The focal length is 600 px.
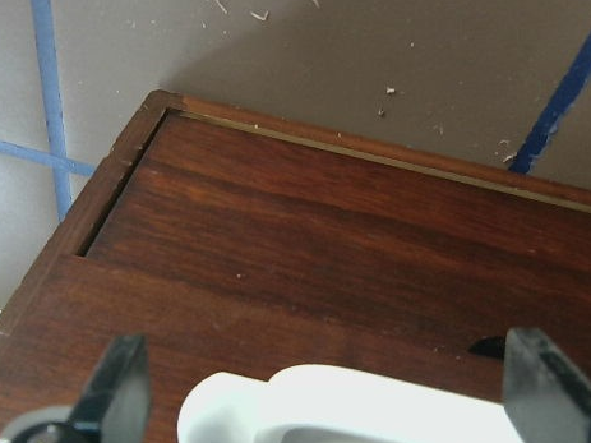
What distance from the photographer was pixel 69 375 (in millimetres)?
185

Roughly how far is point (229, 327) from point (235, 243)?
0.042m

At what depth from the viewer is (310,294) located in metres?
0.222

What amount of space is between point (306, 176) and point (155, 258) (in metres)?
0.079

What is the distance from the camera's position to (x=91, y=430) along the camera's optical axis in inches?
4.33

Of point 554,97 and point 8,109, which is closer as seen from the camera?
point 554,97

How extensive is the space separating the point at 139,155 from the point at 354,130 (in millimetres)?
103

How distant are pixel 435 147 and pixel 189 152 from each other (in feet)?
0.386

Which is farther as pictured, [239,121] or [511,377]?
[239,121]

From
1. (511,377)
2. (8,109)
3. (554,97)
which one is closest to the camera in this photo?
(511,377)

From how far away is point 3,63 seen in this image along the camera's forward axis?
0.988 ft

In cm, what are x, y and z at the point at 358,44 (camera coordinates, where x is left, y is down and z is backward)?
(-2.7, -7.7, -25.7)

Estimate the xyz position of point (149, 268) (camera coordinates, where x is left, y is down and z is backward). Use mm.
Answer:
(54, 17, -220)

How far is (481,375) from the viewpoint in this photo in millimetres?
199

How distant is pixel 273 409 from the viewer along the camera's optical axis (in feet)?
0.535

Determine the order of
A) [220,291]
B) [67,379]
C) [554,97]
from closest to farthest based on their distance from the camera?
[67,379] → [220,291] → [554,97]

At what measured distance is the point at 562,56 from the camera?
24.5 centimetres

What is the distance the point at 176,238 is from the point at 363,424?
4.17 inches

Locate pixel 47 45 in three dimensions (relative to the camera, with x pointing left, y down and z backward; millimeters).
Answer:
(122, -87, -288)

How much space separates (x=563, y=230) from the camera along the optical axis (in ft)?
0.888

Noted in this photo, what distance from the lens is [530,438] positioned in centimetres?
13.1

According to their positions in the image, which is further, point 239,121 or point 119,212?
point 239,121

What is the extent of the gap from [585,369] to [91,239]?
0.623 feet
